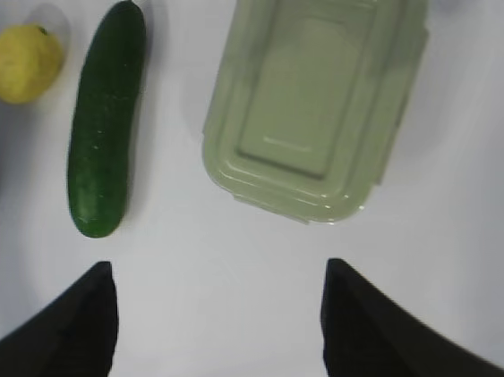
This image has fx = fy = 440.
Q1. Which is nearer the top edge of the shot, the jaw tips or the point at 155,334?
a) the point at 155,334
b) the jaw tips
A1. b) the jaw tips

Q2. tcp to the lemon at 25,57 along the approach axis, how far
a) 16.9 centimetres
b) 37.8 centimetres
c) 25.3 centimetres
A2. c) 25.3 centimetres

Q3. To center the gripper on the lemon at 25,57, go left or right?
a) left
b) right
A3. a) left

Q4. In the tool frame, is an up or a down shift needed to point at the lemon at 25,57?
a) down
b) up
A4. b) up

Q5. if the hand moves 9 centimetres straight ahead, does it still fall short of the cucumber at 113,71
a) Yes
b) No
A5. a) Yes

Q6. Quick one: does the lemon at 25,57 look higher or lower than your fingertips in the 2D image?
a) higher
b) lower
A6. a) higher

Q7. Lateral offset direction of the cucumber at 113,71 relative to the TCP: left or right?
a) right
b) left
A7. b) left

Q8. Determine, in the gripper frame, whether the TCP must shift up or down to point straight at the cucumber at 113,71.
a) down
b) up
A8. b) up

